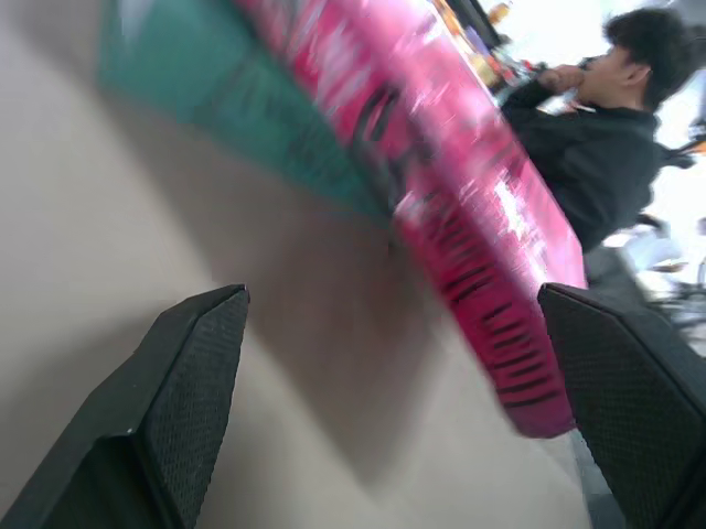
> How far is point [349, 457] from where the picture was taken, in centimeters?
12.1 centimeters
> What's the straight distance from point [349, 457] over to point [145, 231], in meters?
0.081 meters
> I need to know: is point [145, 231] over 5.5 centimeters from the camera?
yep
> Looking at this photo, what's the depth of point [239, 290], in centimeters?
9.6 centimeters
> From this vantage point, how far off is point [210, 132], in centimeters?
13.8 centimeters
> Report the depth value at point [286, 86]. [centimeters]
12.8 centimeters
